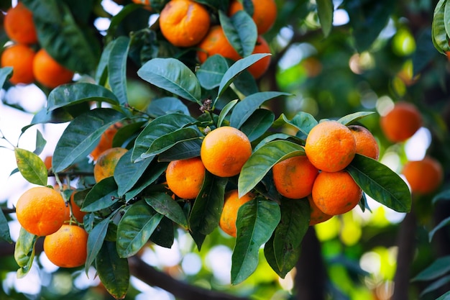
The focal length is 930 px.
The estimated length of the green leaf located at (252,235) is 106 mm.
For the orange fruit located at (225,151), the width is 61 mm.
To grasp the tangerine located at (336,192), the gripper must open about 58 mm.
Between the green leaf located at (252,235) and the orange fruit located at (225,151), the distance is 109 mm.
The distance between the lens and the orange fruit located at (225,151) is 1097 mm.
